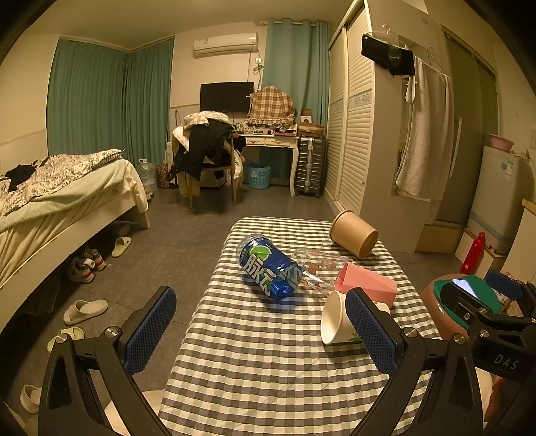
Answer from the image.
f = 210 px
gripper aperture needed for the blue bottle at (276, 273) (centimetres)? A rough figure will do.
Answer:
~6 centimetres
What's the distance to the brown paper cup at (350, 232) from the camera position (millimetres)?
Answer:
~416 millimetres
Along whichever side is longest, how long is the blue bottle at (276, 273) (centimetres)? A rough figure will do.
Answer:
~12 centimetres
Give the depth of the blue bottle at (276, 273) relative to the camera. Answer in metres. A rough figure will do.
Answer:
~0.29 metres
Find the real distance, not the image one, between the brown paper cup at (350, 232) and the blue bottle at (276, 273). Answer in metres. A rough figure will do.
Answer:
~0.22 metres
